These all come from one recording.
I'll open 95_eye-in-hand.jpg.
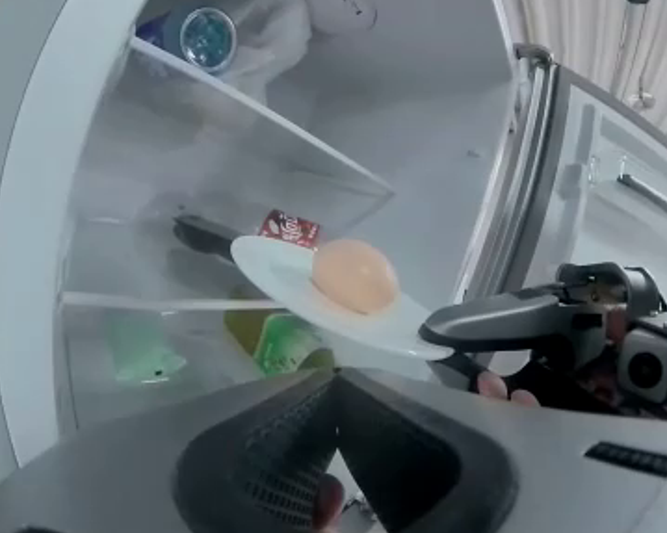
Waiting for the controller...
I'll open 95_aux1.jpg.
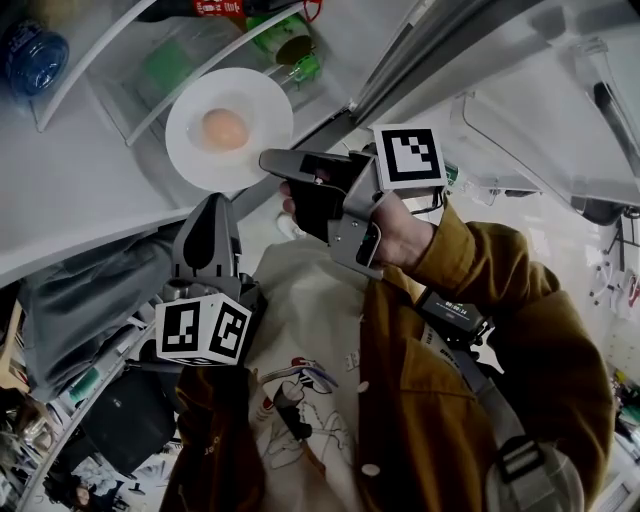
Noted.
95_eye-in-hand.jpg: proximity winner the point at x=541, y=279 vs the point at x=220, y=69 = The point at x=220, y=69
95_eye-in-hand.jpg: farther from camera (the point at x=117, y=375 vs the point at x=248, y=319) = The point at x=248, y=319
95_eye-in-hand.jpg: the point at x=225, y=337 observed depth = 21.7 inches
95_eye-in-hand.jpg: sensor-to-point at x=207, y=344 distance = 21.5 inches
